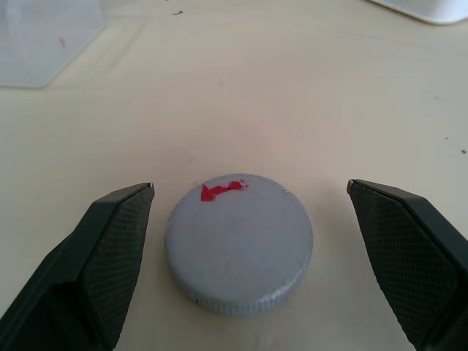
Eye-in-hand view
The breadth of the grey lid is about 4.6 centimeters.
